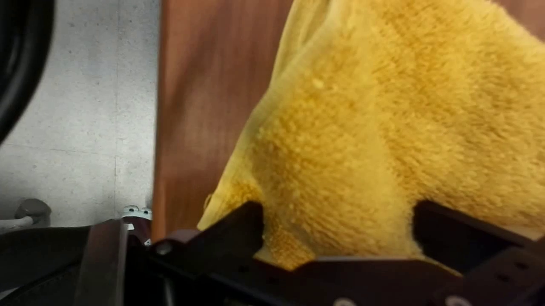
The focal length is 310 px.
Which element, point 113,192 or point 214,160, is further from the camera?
point 113,192

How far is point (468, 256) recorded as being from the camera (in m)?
0.110

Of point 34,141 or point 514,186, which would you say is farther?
point 34,141

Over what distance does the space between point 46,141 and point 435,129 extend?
1.029 metres

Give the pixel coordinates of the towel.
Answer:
(362,119)

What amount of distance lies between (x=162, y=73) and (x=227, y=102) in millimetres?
31

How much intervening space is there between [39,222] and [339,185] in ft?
3.420

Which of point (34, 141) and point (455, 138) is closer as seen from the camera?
point (455, 138)

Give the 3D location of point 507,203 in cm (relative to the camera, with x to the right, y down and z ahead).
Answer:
(9.2, 1.9, 12.3)

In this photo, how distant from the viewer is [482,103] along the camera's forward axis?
0.124 m

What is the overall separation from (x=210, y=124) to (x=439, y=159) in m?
0.097

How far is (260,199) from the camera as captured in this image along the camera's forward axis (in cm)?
12.8

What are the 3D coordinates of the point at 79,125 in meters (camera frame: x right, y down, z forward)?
(-0.541, -0.080, 0.868)

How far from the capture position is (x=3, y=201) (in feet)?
3.000

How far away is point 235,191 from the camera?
0.423ft

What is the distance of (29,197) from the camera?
913 millimetres

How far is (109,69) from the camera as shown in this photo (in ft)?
2.740

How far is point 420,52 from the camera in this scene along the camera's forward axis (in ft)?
0.414
